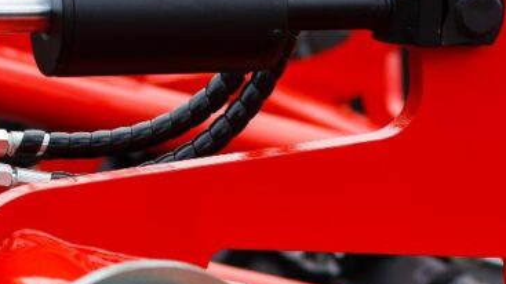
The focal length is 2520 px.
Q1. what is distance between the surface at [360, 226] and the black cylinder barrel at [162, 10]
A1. About 26 cm.

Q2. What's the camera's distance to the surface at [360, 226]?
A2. The camera is 211 cm from the surface at [360, 226].

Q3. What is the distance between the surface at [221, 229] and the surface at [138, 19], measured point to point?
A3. About 19 cm, straight-line.

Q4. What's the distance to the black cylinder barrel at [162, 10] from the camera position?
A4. Estimated at 202 cm.

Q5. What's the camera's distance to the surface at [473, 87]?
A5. Looks like 211 cm.

